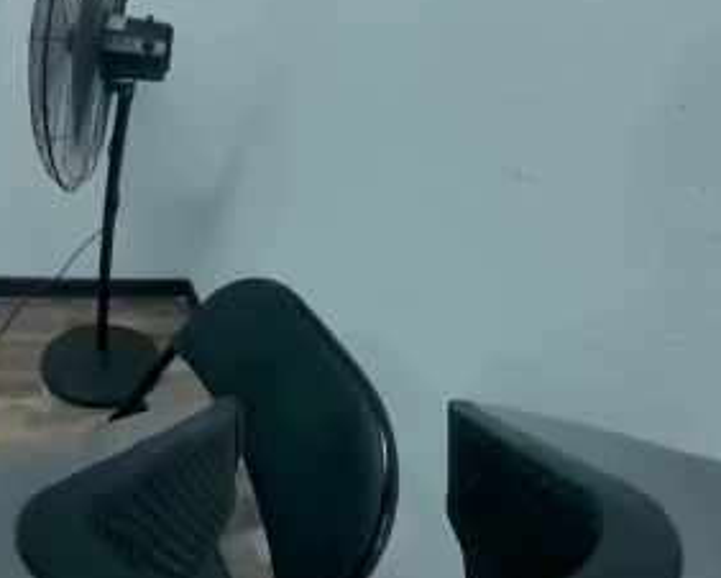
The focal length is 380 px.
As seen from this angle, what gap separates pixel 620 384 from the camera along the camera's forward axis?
0.434 meters

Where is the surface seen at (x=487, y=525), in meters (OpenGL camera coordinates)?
(0.029, -0.055, -0.083)

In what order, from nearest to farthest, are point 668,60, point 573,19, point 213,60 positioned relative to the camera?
point 668,60 < point 573,19 < point 213,60

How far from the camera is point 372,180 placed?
754mm

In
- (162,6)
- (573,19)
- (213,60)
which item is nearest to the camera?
(573,19)

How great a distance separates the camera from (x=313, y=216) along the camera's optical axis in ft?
3.008

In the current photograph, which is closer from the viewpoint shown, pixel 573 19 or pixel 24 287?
pixel 573 19

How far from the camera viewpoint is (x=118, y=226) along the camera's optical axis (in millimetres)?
1358

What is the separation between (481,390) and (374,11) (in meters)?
0.791

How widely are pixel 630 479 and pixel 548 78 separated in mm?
568

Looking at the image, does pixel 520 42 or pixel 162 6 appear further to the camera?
pixel 162 6

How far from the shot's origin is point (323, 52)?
0.866m

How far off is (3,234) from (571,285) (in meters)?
1.729

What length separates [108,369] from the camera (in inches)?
45.30

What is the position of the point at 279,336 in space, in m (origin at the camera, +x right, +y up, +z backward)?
(-0.097, -0.059, -0.465)

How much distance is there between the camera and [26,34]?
32.67 inches

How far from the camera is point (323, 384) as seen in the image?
40.6 centimetres

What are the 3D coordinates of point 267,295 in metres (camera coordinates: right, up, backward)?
(-0.123, -0.010, -0.504)

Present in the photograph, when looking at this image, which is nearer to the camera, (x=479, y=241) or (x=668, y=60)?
(x=668, y=60)

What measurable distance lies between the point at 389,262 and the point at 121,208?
118.0 cm

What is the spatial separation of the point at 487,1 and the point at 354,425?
65.4 centimetres

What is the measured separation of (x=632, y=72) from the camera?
38.0cm

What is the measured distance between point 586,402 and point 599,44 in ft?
1.532
